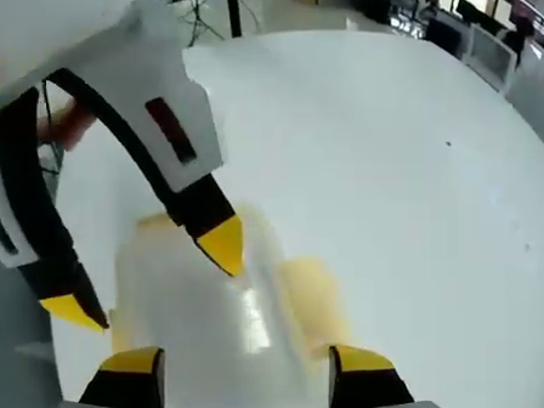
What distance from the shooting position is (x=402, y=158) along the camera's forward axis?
31.8cm

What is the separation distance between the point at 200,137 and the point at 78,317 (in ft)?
0.338

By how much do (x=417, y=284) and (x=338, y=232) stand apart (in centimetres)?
10.0

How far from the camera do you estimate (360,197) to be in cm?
27.7

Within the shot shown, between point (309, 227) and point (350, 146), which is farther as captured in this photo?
point (350, 146)

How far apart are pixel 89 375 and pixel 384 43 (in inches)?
37.53

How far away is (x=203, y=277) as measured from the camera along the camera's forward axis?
0.220 meters

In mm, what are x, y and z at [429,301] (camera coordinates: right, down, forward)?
(161, 92, 209)

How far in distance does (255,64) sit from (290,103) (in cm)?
15.8

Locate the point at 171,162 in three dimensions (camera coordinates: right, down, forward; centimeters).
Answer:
(-3.2, -1.4, 7.9)

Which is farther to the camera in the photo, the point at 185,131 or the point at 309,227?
the point at 309,227

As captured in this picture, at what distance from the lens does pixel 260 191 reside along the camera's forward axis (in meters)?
0.276

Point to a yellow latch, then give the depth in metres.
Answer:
[316,294], 0.214 metres

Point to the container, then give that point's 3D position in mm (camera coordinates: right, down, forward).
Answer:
(217, 347), at (-43, 118, 185)

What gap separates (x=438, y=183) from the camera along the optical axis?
29.7cm

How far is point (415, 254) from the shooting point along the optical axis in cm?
23.8

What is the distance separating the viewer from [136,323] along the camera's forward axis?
0.190m

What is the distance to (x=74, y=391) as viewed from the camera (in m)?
0.140
